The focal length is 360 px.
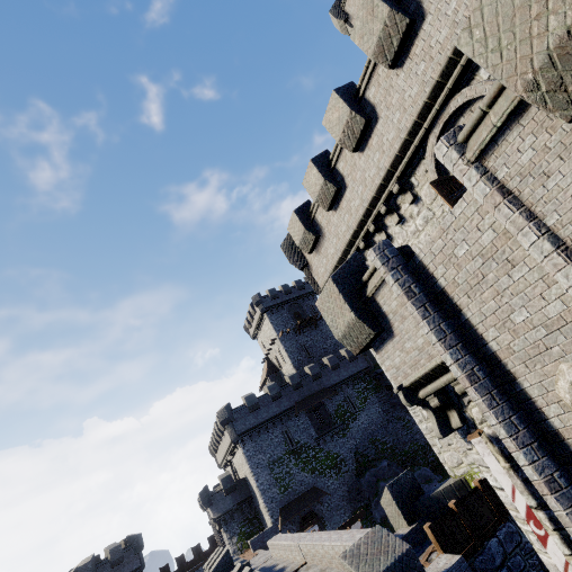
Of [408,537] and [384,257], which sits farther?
[408,537]

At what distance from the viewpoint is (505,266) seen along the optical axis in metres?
5.87

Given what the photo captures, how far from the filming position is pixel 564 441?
19.4 ft

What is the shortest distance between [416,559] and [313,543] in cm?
1199

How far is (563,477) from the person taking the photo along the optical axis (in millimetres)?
5804

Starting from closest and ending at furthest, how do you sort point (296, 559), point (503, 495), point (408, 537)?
point (503, 495), point (408, 537), point (296, 559)

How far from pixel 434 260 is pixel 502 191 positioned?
2.32 meters

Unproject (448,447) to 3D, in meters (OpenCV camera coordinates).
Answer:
(6.20, 6.04, 13.59)

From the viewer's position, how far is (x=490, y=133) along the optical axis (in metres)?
4.87

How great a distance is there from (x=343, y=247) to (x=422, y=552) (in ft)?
36.5

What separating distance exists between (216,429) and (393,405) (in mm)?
22940

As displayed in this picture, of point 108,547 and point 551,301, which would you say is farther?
point 108,547

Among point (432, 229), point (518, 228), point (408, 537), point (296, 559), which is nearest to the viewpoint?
point (518, 228)

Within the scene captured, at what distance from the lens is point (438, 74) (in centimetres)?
890

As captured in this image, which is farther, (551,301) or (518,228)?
(551,301)

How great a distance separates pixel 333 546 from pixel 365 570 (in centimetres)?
882

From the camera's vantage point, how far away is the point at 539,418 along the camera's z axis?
6180 millimetres

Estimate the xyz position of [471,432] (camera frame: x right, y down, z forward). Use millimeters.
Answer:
(4065, 3173, 7793)

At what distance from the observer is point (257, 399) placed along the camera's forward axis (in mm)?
44203

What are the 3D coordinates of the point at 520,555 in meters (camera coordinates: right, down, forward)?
(6.81, 7.73, 10.44)

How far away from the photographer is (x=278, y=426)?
43.9m

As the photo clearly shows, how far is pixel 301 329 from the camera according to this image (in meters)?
57.8

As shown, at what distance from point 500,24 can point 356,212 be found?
9753mm
